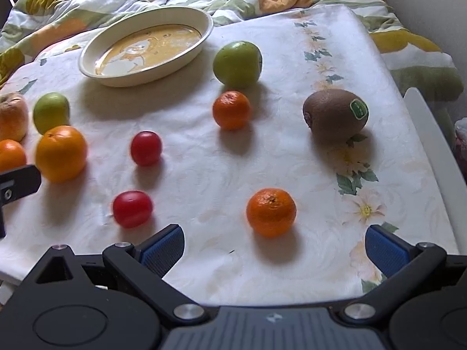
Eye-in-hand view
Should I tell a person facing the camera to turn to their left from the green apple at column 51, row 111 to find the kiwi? yes
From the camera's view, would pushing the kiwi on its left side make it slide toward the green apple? no
